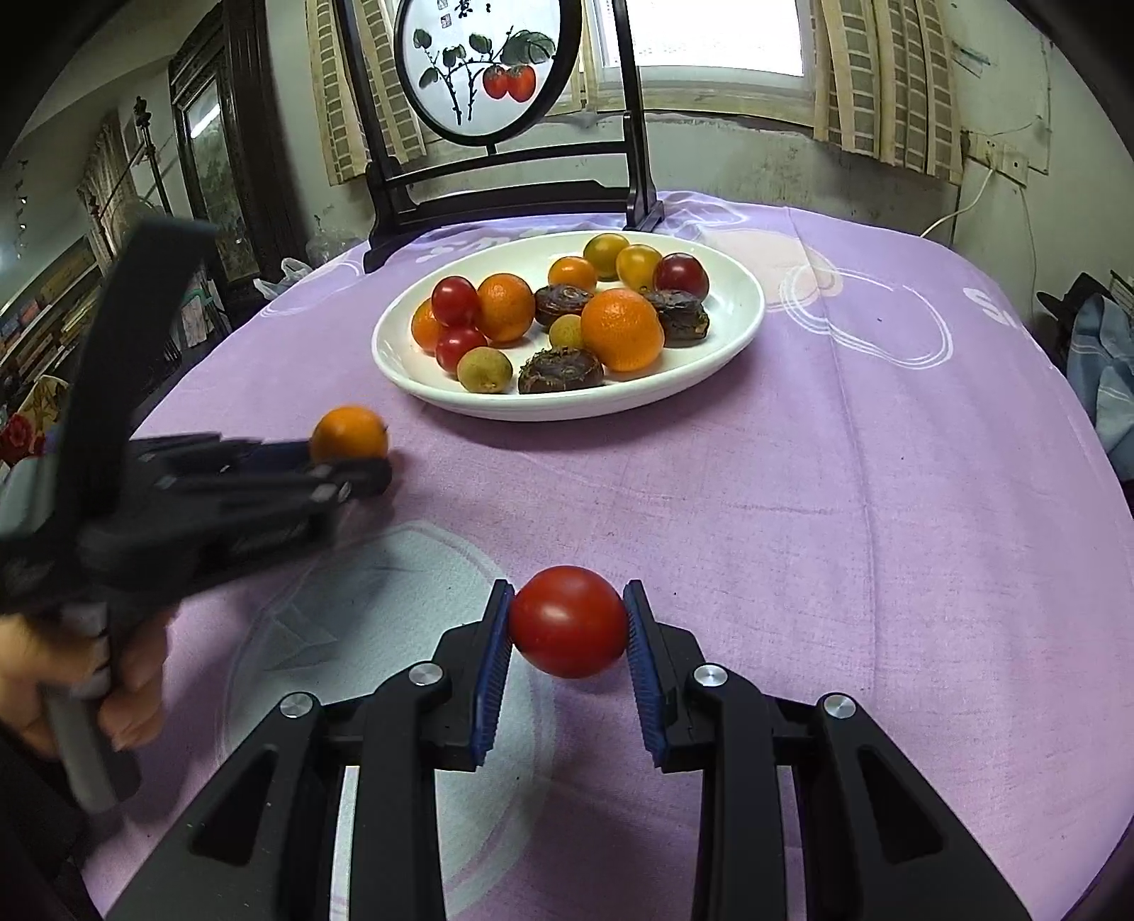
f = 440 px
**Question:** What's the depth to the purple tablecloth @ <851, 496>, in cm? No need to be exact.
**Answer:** It's about 17 centimetres away.

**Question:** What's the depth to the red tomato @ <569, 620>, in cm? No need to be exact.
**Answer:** It's about 10 centimetres away.

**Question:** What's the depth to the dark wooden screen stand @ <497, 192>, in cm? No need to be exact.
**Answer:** It's about 44 centimetres away.

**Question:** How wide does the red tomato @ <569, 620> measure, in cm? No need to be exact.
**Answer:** Around 3 centimetres, I'd say.

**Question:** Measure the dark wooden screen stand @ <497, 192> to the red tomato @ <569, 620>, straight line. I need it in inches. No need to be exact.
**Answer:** roughly 20 inches

